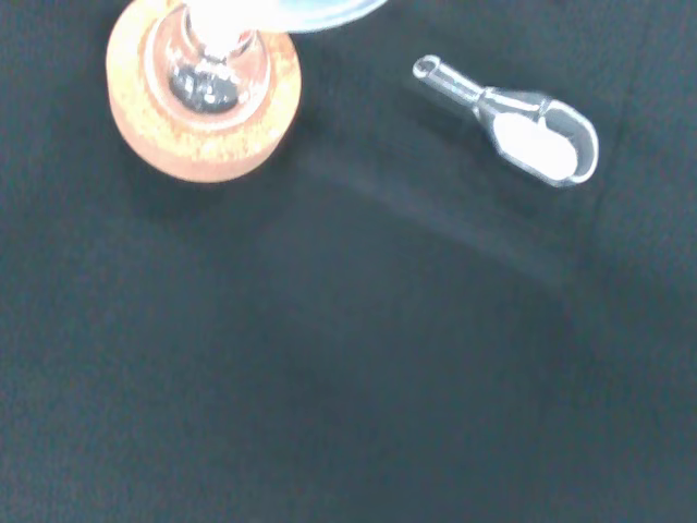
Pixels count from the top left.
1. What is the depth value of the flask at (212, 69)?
0.261 meters.
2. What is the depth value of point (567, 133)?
0.346 meters.
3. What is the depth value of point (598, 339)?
0.348 meters.
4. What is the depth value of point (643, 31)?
0.391 meters.
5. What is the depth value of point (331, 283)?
0.308 meters.
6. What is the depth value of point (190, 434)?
0.279 meters.
